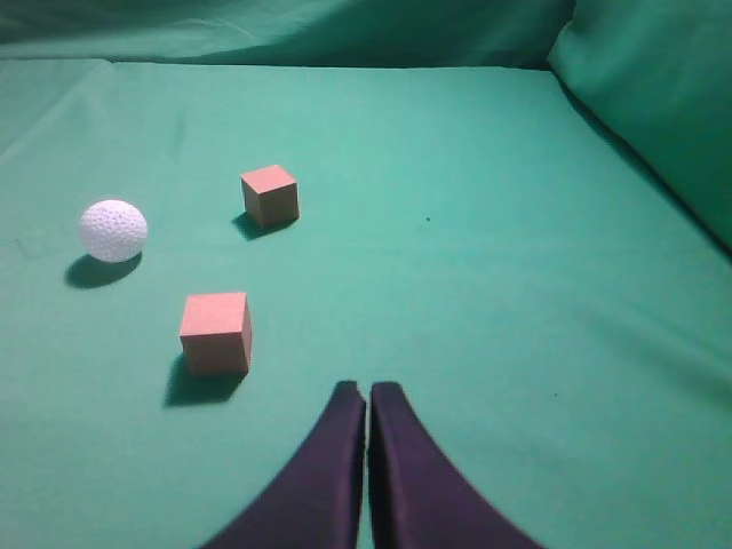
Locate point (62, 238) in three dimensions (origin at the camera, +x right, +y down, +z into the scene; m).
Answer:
(-0.213, -0.011, 0.394)

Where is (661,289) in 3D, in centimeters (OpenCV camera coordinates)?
(18.0, 2.2, 34.7)

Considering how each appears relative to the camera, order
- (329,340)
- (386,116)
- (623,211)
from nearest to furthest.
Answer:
(329,340) < (623,211) < (386,116)

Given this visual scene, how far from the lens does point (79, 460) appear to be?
25.7 centimetres

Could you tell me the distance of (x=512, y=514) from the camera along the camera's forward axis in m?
0.236

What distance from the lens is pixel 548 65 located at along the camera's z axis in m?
0.675

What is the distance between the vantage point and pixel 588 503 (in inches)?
9.39

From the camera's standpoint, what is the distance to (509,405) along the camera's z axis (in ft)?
0.918

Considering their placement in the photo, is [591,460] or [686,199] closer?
[591,460]

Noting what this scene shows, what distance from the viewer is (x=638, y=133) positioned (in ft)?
1.578

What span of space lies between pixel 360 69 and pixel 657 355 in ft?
1.571

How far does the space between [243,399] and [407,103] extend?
390mm

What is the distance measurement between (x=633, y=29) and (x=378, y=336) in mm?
378

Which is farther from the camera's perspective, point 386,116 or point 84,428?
point 386,116

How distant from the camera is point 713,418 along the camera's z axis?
27.2 centimetres

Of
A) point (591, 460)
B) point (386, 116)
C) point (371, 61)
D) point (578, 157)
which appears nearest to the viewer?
point (591, 460)

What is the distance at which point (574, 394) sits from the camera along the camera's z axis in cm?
28.4

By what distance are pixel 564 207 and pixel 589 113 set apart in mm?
182

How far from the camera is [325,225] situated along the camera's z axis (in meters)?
0.406

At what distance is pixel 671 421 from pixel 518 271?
0.125 meters

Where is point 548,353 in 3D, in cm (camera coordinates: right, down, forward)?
(9.8, 5.5, 30.6)

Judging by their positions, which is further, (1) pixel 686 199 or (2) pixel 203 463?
(1) pixel 686 199

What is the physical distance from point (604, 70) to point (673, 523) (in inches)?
16.95
